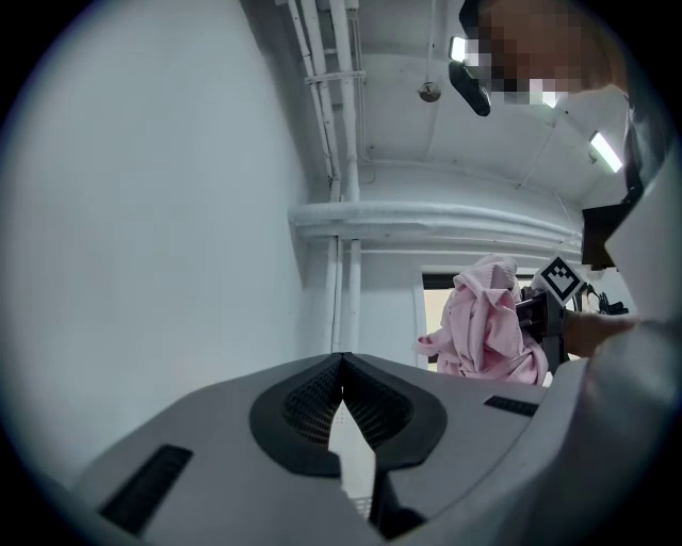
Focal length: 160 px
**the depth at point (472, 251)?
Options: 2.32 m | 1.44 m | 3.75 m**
1.44 m

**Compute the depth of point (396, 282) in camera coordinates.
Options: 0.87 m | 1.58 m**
1.58 m

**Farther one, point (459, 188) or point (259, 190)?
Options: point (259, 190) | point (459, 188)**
point (459, 188)

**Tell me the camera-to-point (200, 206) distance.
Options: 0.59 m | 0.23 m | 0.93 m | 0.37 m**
0.37 m

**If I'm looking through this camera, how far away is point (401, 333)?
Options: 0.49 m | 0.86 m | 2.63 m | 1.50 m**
1.50 m

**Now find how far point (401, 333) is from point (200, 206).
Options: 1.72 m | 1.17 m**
1.72 m

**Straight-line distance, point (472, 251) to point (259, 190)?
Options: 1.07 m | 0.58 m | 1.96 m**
1.96 m

